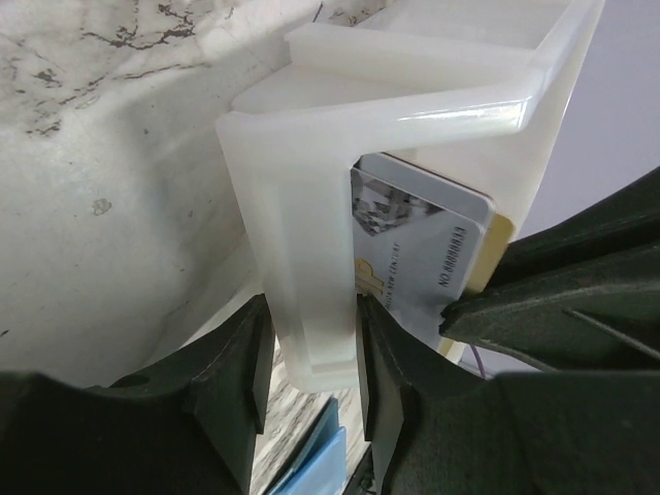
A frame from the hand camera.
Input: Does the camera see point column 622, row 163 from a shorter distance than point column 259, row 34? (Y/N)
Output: N
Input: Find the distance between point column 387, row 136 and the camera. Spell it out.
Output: Ninety-four millimetres
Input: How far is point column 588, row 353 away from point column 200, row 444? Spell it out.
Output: One hundred twenty-four millimetres
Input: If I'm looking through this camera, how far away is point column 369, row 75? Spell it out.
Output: One hundred twelve millimetres
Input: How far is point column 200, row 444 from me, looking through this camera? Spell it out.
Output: Sixty-seven millimetres
